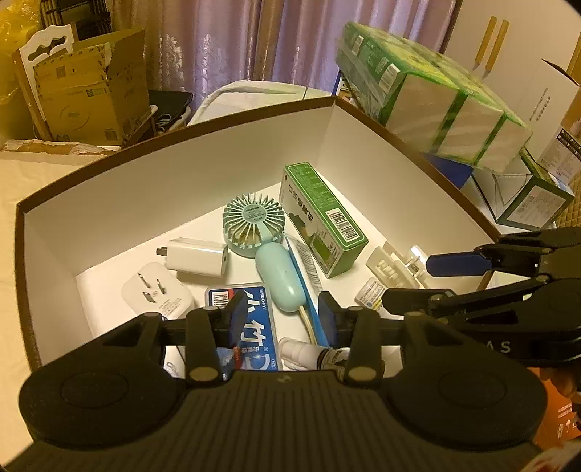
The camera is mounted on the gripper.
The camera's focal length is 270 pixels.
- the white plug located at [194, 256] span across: 2.9 centimetres
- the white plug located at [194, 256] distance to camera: 22.4 centimetres
